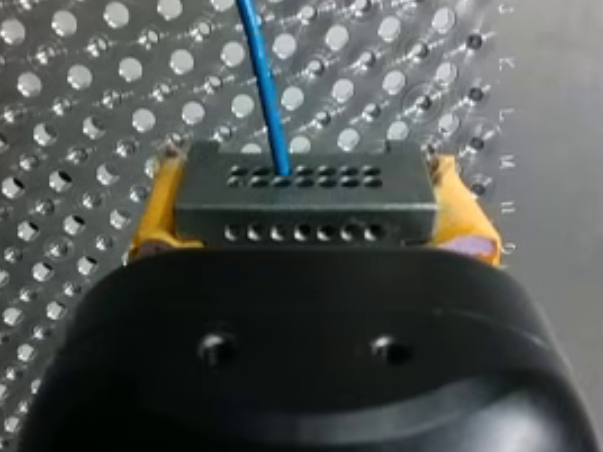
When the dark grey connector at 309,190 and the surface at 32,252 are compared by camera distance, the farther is the surface at 32,252.
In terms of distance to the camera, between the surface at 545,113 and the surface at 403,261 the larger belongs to the surface at 545,113.
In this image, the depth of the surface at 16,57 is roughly 26 cm.
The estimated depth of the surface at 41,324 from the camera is 31 cm.
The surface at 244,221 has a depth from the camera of 11 cm.
